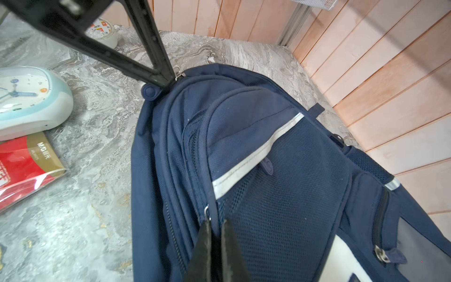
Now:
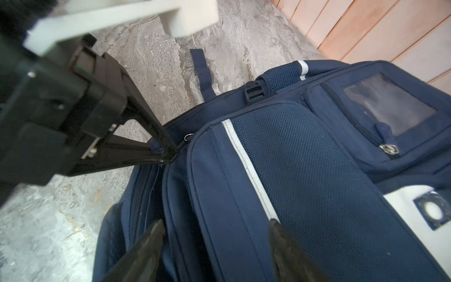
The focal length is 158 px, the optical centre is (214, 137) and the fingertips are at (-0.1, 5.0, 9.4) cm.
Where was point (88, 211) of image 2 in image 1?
[114, 211]
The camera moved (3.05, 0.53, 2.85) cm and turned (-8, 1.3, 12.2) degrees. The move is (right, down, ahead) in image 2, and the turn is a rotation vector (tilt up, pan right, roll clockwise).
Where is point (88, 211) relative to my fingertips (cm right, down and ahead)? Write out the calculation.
Match in image 1: (114, 211)
Lens distortion: small
Corrected for the turn = (114, 211) rotated by (8, -1.3, -12.2) degrees = (130, 205)
Parallax in x = 130 − 88 = 42 px
Pixels from centre = 130 − 214 = -84 px
Depth = (focal length × move right − pixels from centre × move ahead) ÷ parallax = (158 × 3.05 − (-84) × 2.85) ÷ 42 = (481.9 − (-239.4)) ÷ 42 = 721.3 ÷ 42 = 17.2 cm
Right of the camera ≈ -13.8 cm
Down from the camera ≈ 7.6 cm
Offset = (right, down, depth) − fingertips = (-13.8, 7.6, 17.2) − (-0.1, 5.0, 9.4) = (-13.7, 2.6, 7.8) cm
Is that point where the fingertips would close? no
